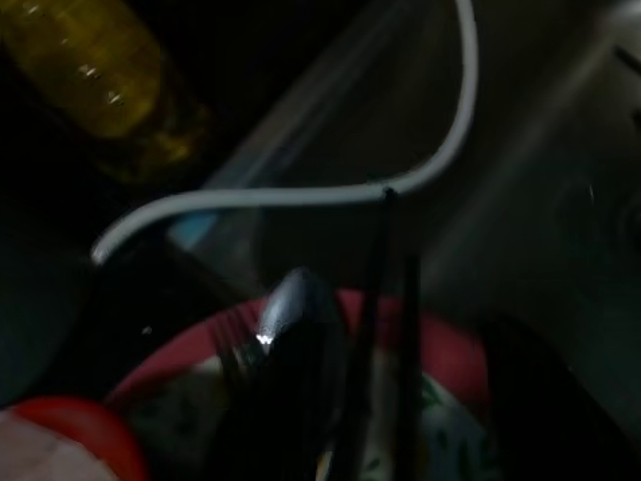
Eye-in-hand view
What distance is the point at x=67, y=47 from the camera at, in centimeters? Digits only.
32.6
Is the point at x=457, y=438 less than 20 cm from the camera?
Yep.
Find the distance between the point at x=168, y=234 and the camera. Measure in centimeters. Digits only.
35.1
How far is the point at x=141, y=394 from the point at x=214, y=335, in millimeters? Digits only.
41
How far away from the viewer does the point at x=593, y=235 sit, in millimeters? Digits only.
431
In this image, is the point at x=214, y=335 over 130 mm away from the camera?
Yep.
